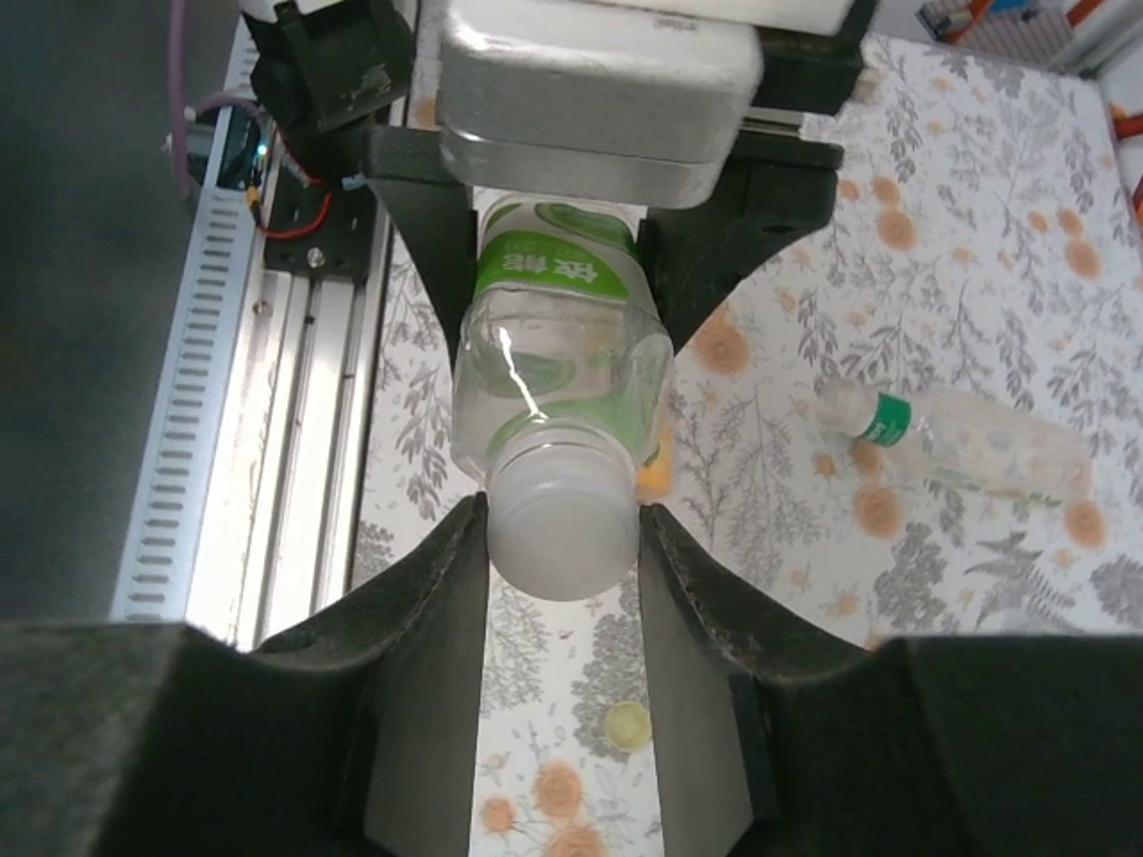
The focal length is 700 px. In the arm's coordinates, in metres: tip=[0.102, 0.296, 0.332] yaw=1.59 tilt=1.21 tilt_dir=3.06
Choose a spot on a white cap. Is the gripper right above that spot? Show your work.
White cap: at (561, 482)
Going straight down, the gripper lands at: (566, 515)
Error right in the image ≈ -0.003 m
Error up in the image ≈ 0.006 m
Image right, in the arm's axes = (cos(yaw), sin(yaw)) = (cos(1.59), sin(1.59)) = (-0.019, 1.000)
Image up, in the arm's axes = (-sin(yaw), cos(yaw)) = (-1.000, -0.019)
Move = error right × image right + error up × image up = -0.003 × (-0.019, 1.000) + 0.006 × (-1.000, -0.019) = (-0.006, -0.003) m
Goal = tip + move = (0.102, 0.296) + (-0.006, -0.003) = (0.096, 0.293) m
Length of the move = √((-0.006)² + (-0.003)²) = 0.007 m
Lined up (within 0.02 m)? 0.007 < 0.02, so yes
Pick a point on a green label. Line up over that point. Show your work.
Green label: at (886, 429)
Going straight down, the gripper lands at: (566, 515)
Error right in the image ≈ 0.300 m
Error up in the image ≈ 0.130 m
Image right, in the arm's axes = (cos(yaw), sin(yaw)) = (cos(1.59), sin(1.59)) = (-0.019, 1.000)
Image up, in the arm's axes = (-sin(yaw), cos(yaw)) = (-1.000, -0.019)
Move = error right × image right + error up × image up = 0.300 × (-0.019, 1.000) + 0.130 × (-1.000, -0.019) = (-0.136, 0.298) m
Goal = tip + move = (0.102, 0.296) + (-0.136, 0.298) = (-0.034, 0.594) m
Length of the move = √((-0.136)² + 0.298²) = 0.328 m
Lined up to begin with (within 0.02 m)? 0.328 ≥ 0.02, so no
